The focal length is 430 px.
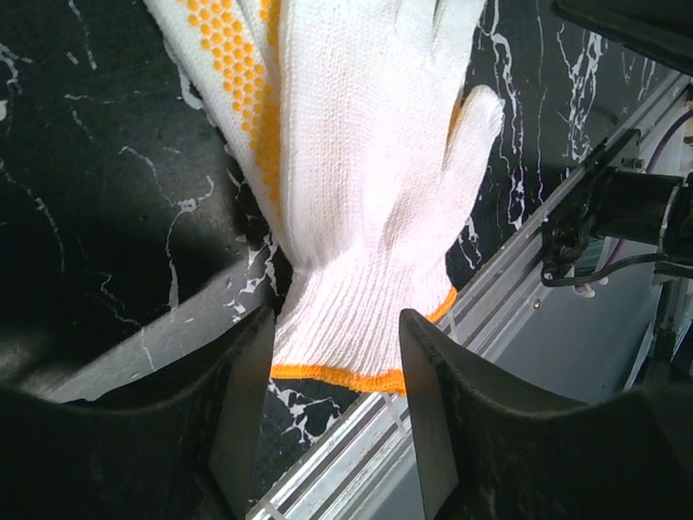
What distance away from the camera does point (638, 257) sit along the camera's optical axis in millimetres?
404

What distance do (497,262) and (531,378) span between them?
0.173m

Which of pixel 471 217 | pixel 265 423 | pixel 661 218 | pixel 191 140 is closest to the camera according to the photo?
pixel 191 140

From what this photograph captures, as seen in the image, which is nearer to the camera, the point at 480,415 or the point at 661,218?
the point at 480,415

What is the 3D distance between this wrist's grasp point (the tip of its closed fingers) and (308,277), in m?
0.029

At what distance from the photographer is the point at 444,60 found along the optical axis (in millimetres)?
199

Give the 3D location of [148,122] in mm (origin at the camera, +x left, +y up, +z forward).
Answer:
(60, 45, 134)

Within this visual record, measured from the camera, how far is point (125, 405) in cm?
6.3

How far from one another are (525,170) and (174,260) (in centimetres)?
26.2

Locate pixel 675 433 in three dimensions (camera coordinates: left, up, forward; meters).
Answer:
(-0.025, -0.013, 0.032)

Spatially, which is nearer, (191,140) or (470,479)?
(470,479)

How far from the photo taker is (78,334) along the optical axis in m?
0.136

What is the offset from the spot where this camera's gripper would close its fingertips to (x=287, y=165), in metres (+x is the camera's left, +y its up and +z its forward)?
(0.017, 0.053, -0.001)

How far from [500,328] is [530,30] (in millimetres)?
217

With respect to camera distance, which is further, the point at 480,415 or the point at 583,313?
the point at 583,313

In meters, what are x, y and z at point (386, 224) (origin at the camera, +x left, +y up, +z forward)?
(-0.022, 0.018, 0.200)

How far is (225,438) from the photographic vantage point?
86mm

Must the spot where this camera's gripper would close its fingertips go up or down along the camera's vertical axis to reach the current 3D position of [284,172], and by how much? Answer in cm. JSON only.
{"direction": "up", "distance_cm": 5.1}

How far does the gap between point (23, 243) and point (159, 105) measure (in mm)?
58

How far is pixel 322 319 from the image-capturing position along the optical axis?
0.603ft

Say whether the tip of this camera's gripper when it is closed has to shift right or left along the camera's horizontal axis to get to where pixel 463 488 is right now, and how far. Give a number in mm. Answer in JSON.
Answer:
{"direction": "right", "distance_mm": 22}

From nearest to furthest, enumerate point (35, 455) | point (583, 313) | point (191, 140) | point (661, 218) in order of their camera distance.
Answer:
point (35, 455)
point (191, 140)
point (661, 218)
point (583, 313)

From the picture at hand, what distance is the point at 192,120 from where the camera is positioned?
14.3 centimetres

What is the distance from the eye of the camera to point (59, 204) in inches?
4.87

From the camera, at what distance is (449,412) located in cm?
7.9

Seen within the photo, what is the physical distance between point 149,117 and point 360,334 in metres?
0.122

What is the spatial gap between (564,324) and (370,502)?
0.960 feet
